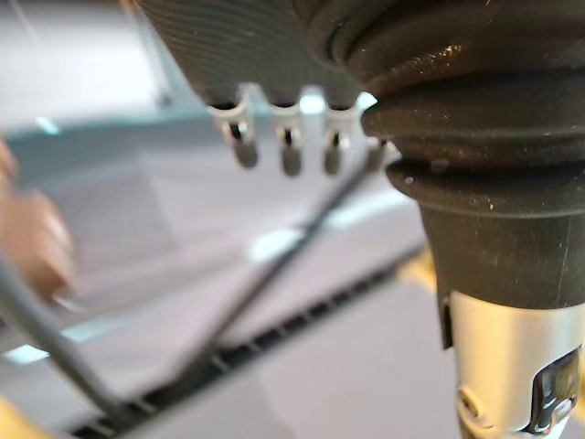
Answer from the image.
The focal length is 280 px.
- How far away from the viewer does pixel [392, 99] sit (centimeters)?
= 6.0
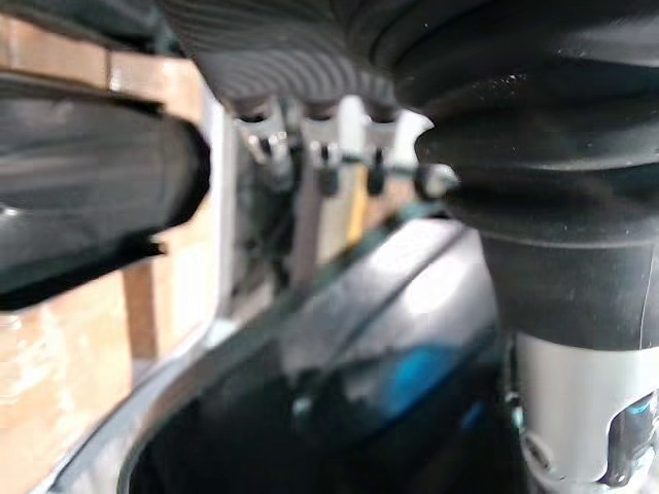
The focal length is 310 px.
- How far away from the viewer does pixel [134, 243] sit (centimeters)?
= 32.6
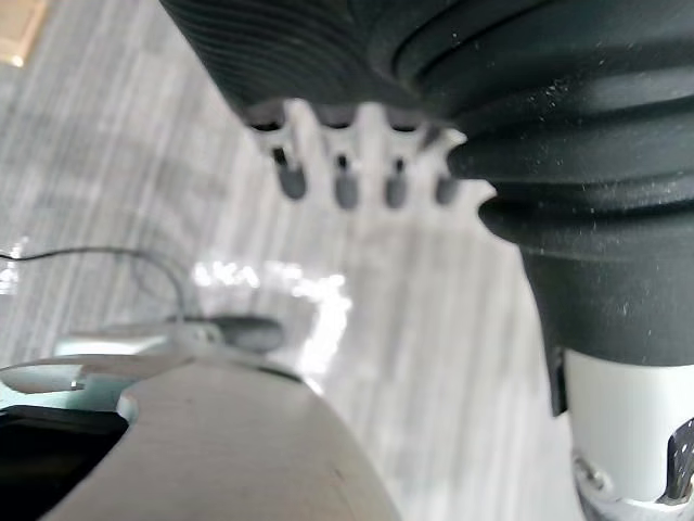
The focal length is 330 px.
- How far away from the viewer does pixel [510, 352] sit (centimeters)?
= 70.5
